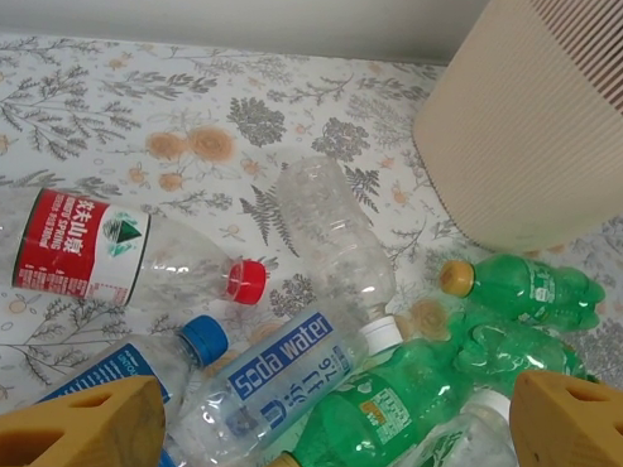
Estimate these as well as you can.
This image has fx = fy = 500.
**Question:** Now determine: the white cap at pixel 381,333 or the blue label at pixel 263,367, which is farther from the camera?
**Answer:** The white cap is the more distant one.

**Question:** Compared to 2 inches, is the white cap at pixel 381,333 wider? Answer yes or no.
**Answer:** No

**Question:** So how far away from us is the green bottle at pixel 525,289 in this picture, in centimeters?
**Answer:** It's about 42.7 centimeters away.

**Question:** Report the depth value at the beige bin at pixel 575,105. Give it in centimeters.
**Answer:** Looks like 37.3 centimeters.

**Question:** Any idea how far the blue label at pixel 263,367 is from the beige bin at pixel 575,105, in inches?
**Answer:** Somewhere around 11.6 inches.

